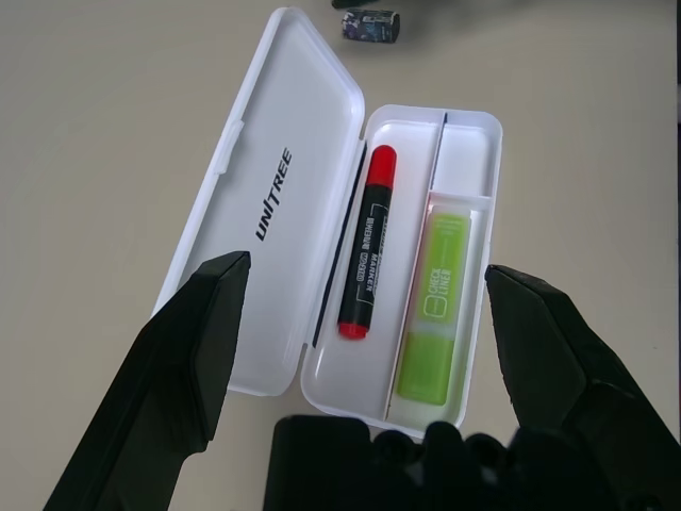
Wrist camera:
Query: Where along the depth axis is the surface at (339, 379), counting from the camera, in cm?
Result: 23.0 centimeters
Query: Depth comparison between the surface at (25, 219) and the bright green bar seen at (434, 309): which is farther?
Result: The surface at (25, 219)
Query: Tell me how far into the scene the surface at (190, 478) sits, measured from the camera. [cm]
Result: 22.9 centimeters
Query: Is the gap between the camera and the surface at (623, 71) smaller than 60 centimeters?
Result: Yes
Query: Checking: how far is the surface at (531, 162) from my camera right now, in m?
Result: 0.262 meters
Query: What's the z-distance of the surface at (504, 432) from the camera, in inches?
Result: 8.2 inches
